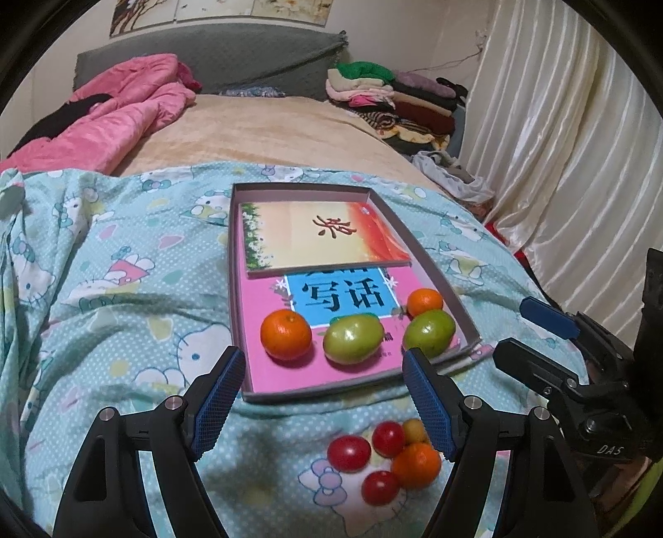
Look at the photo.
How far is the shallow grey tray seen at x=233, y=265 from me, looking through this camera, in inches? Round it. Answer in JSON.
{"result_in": 9}
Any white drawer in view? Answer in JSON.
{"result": false}
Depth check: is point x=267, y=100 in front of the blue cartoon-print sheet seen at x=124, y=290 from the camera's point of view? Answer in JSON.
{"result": false}
